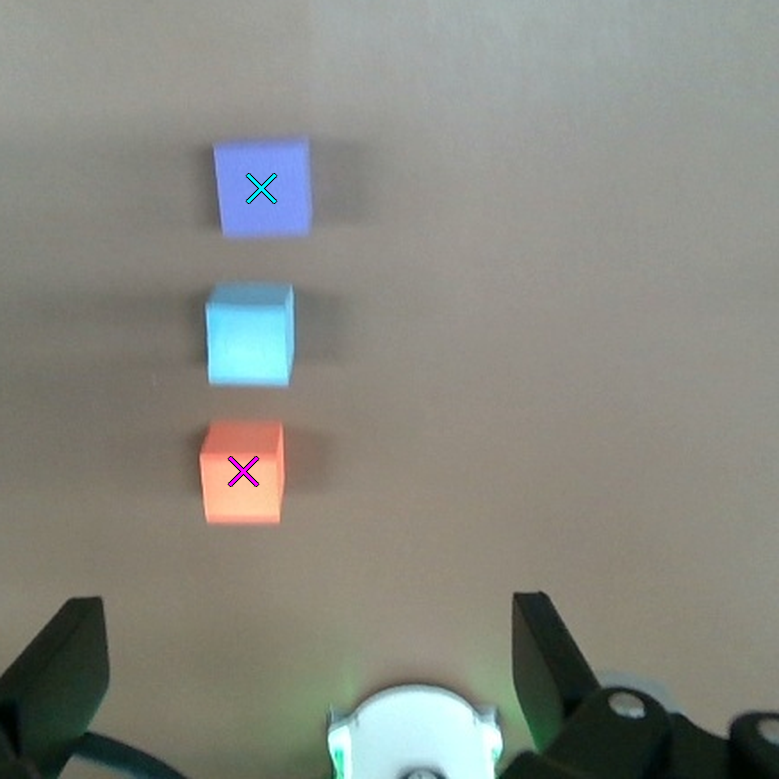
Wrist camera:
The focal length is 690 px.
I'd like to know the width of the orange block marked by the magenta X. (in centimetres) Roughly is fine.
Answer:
7 centimeters
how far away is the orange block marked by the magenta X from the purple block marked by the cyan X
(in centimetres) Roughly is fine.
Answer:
23 centimeters
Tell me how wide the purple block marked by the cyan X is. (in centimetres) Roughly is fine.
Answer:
7 centimeters
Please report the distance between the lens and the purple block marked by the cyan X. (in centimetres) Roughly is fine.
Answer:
47 centimeters
